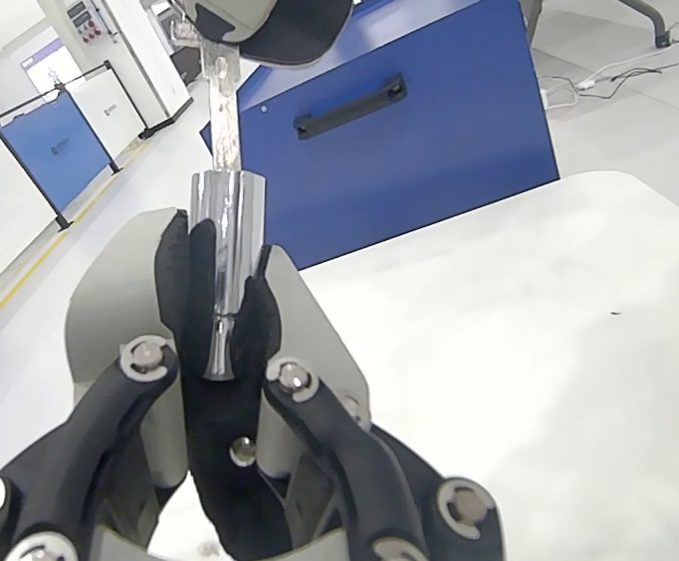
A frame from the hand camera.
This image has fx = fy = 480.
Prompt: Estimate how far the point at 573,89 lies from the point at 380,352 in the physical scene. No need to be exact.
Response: 2.2m

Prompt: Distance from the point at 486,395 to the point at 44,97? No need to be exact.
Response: 5.5m

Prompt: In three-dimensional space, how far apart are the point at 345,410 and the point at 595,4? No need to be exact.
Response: 3.7m

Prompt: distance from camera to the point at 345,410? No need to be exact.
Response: 0.1m

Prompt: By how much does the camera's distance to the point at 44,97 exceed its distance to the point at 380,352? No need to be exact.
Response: 3.9m

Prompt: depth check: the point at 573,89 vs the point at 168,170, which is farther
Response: the point at 168,170

